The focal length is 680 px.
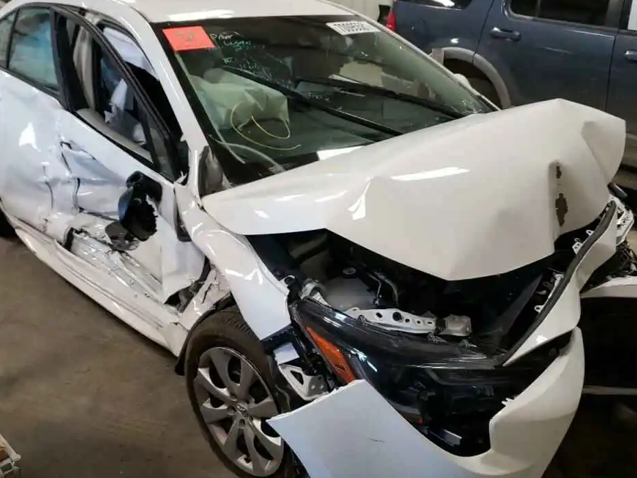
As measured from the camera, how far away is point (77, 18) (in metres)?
2.87

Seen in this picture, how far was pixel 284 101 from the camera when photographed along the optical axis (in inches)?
100

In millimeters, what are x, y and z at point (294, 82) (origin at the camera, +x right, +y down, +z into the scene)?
(-92, -603, 2638)

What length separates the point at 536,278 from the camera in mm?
1992

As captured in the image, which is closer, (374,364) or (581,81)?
(374,364)

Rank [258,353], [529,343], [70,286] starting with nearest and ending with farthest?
[529,343] → [258,353] → [70,286]

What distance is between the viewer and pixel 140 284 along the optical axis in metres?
2.70

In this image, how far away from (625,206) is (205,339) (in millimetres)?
1634

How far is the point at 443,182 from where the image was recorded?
1.88 meters

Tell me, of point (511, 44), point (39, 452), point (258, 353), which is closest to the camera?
point (258, 353)

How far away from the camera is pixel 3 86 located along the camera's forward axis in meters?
3.47

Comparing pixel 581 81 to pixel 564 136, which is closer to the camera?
pixel 564 136

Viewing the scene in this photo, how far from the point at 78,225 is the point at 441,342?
1.96m

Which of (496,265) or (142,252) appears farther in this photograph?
(142,252)

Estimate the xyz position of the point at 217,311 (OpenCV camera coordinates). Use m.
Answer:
(-0.32, 0.23, 2.18)

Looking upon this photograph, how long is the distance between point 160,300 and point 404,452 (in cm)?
132

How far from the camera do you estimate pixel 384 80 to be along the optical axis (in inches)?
112

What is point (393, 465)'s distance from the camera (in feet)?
5.17

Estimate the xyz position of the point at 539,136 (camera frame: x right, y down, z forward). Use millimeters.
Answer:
(684, -318, 2091)

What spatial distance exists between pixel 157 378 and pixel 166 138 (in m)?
1.08

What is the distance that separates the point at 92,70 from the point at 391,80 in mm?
1274

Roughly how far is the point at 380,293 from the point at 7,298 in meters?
2.42

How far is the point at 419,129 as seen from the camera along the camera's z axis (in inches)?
101
